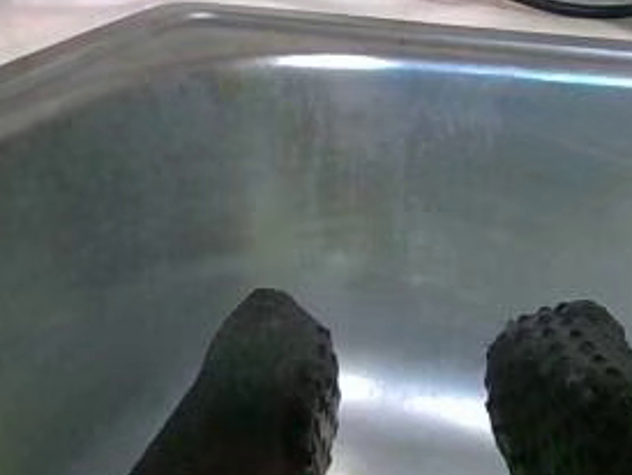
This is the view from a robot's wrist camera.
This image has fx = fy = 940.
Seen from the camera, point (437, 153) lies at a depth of 37.3 centimetres.
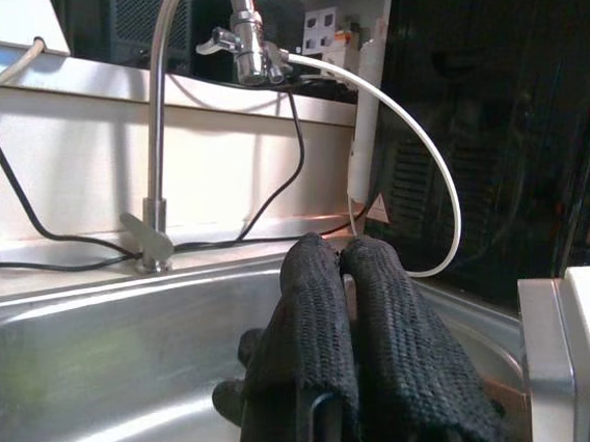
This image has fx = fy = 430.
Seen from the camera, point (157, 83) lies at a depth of 45.7 centimetres.
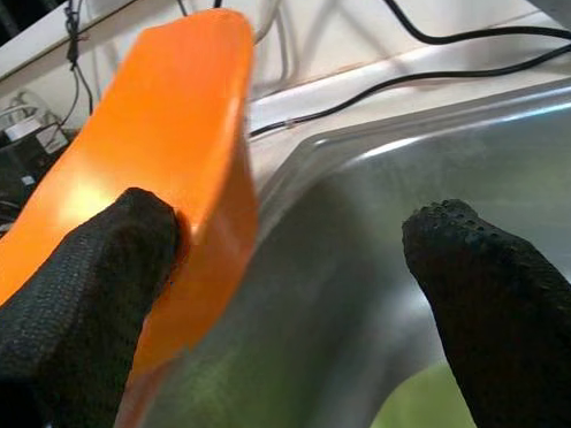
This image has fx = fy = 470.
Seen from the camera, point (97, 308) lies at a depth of 6.4 centimetres.
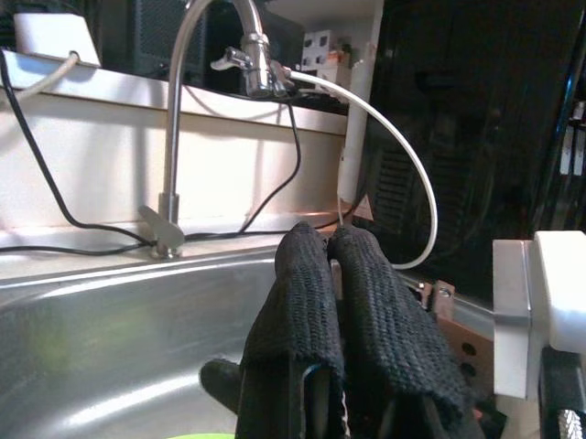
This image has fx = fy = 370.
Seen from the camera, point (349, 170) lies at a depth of 65.5 centimetres.
